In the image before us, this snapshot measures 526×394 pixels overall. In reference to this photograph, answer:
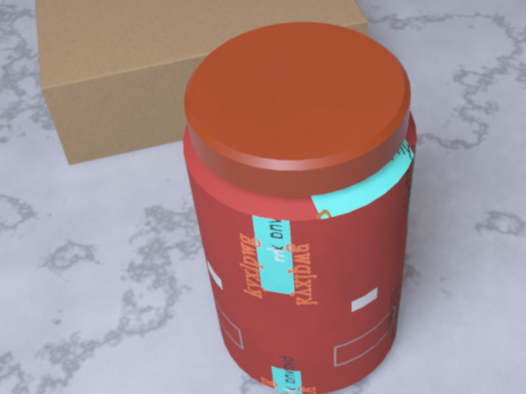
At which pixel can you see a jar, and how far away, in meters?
(302,199), 0.225 meters

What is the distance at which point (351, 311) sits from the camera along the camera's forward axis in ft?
0.872

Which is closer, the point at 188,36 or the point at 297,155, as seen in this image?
the point at 297,155

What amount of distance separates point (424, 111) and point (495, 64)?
58 mm

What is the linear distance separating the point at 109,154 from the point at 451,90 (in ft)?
0.626

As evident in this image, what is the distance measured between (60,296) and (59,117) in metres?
0.092

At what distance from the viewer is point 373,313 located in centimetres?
27.6

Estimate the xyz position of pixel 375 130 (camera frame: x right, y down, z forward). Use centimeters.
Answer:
(3.2, -1.9, 22.0)

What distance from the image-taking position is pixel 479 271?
344mm

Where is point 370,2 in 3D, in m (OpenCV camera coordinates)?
(0.068, -0.124, 0.491)

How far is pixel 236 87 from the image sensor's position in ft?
0.779

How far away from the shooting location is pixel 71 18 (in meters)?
0.408

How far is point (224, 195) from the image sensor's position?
0.232 meters

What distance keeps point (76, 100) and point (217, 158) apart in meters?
0.179

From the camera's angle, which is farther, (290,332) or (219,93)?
(290,332)

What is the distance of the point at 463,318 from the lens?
329mm

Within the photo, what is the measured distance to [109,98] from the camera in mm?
384

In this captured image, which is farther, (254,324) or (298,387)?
(298,387)
